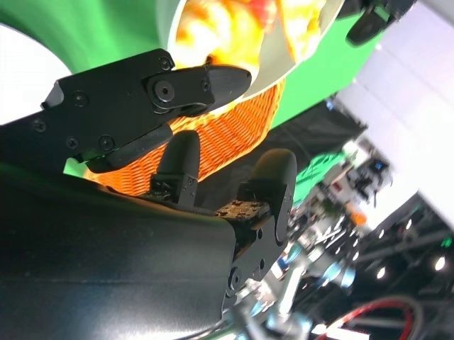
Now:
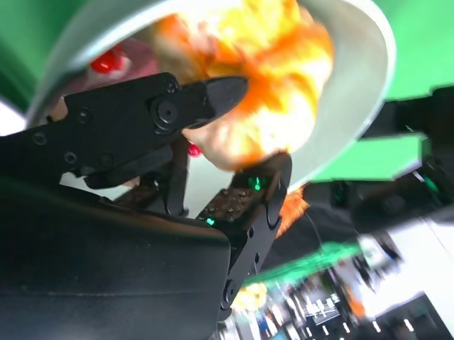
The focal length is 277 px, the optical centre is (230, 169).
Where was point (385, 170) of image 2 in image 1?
[349, 72]
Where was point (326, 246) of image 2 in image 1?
[315, 159]
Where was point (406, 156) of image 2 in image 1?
[364, 55]
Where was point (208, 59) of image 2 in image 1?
out of view
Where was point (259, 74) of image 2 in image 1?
out of view
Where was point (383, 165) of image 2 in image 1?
[345, 67]
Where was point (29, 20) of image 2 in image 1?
out of view
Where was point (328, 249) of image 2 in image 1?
[317, 162]
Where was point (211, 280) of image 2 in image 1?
on the gripper
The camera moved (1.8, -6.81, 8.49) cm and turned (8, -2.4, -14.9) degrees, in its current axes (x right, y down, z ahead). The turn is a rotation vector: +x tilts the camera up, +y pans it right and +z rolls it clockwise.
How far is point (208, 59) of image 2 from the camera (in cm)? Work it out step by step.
In image 1: out of view, so can't triangulate
Estimated depth ~ 11.7 cm
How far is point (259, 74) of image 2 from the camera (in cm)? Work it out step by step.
In image 1: out of view, so can't triangulate
Estimated depth ~ 12.4 cm
